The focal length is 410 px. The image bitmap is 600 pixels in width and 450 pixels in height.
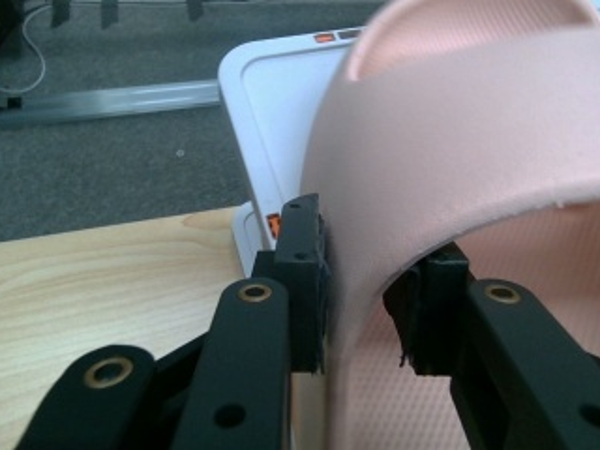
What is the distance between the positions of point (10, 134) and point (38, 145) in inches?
3.15

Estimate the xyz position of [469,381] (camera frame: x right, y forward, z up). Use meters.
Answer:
(0.031, 0.073, -0.029)

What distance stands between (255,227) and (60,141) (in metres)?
0.988

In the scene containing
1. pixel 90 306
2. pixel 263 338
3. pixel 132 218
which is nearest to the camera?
pixel 263 338

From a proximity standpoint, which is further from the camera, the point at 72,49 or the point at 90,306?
the point at 72,49

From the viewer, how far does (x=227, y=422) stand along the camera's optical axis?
51 millimetres

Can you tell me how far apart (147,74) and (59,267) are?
104.0cm

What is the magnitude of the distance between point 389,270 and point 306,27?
4.699 feet

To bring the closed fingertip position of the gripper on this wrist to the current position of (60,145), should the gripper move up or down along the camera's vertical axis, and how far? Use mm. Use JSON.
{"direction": "up", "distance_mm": 210}

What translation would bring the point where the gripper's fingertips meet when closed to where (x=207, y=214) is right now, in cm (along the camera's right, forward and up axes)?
(-8.8, 22.0, 1.0)

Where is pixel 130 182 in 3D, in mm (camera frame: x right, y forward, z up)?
(-433, 1052, 108)

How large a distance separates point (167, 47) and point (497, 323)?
137.0 centimetres

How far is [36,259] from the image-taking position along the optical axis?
0.989 ft

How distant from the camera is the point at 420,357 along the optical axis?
83 mm

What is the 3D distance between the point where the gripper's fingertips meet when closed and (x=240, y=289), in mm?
46

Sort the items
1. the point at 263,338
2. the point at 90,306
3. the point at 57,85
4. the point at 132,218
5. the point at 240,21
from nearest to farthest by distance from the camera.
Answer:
the point at 263,338 → the point at 90,306 → the point at 132,218 → the point at 57,85 → the point at 240,21

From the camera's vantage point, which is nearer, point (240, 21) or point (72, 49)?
point (72, 49)

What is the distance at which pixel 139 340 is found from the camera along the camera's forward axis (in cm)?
28.7

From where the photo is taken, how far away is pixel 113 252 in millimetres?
310

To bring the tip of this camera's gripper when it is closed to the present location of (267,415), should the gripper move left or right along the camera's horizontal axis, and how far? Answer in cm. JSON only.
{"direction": "left", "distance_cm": 1.7}

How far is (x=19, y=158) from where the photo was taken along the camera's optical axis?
1047mm

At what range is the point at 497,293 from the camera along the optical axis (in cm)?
7.4

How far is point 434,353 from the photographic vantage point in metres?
0.082

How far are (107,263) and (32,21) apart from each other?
129.0cm

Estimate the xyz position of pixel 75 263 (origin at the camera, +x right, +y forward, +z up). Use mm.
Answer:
(-165, 304, -28)

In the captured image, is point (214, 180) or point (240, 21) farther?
point (240, 21)

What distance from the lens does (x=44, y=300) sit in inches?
11.45
